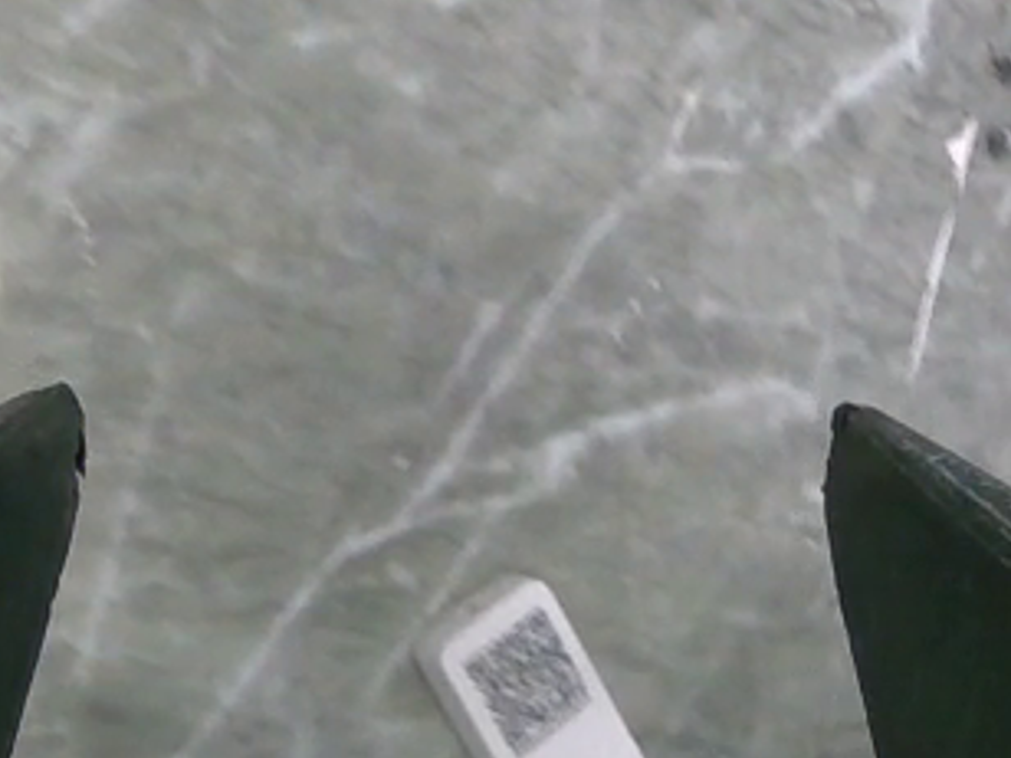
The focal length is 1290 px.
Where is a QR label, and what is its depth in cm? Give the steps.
Location: (530, 684)
Edge pixels: (502, 637), (556, 727)
Span in the image = √((556 − 502)² + (727 − 637)²) = 105 px
Physical span ≈ 2.7 cm
Depth = focal length × physical span / span in the image = 1290 × 2.7 / 105 = 33.2 cm
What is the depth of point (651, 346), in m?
0.38
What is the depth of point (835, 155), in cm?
41.4
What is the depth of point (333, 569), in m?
0.33
